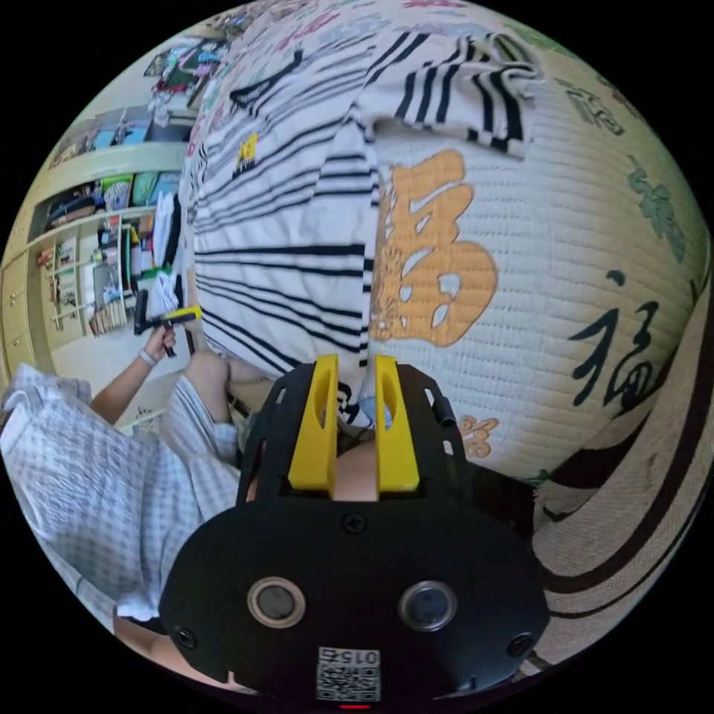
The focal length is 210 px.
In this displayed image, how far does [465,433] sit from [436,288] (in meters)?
0.130

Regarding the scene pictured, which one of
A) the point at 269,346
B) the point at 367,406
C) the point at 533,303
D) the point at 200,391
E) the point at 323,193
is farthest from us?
the point at 200,391

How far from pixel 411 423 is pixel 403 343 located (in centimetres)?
11.5

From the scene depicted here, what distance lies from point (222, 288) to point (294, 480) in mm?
439

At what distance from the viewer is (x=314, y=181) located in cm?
16.8

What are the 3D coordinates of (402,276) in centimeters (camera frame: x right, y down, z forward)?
(3.7, -7.4, 16.5)

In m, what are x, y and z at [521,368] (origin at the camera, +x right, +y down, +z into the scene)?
(0.122, 0.003, 0.130)

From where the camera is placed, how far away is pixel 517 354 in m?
0.129

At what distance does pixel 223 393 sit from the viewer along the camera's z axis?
1.638ft

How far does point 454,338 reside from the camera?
156 mm

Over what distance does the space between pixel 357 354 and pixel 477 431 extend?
133mm

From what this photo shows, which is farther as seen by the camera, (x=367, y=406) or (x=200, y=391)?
(x=200, y=391)

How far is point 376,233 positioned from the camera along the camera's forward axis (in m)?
0.164

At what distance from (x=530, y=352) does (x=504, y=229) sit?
90 millimetres

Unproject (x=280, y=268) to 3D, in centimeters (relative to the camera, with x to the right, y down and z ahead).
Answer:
(-10.0, -12.2, 24.2)

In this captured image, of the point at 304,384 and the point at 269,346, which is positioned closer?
the point at 304,384

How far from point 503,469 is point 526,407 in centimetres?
8.2

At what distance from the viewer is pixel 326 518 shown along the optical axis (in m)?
0.046

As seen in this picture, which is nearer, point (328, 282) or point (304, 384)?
point (304, 384)

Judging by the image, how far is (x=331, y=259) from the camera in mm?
183

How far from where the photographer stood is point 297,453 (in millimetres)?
69

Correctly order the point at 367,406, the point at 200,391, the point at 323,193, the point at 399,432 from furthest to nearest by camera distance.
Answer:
the point at 200,391, the point at 367,406, the point at 323,193, the point at 399,432

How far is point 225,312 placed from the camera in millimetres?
372
